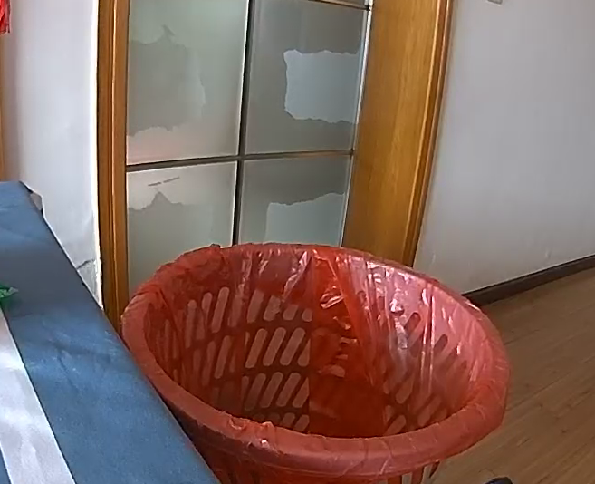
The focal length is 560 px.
Input: In this picture, how far from the camera is the surface at x=423, y=130? Spell it out.
Output: one hundred sixty-four centimetres
Input: Where along the depth axis is the surface at x=594, y=249, counting from the camera? Spell it out.
Output: two hundred eighty-two centimetres
Input: What's the depth to the surface at x=101, y=109? Spell it out.
Output: one hundred five centimetres
Input: Compare the surface at x=321, y=227 with the surface at x=210, y=14: which one is closer to the camera?
Output: the surface at x=210, y=14
Input: Can you tell how far the surface at x=117, y=284 is from the camera? Spell it out.
Output: one hundred twenty centimetres
Input: How far off is the surface at x=492, y=1 from whoever took this picture? Spell it out.
Output: one hundred sixty-six centimetres
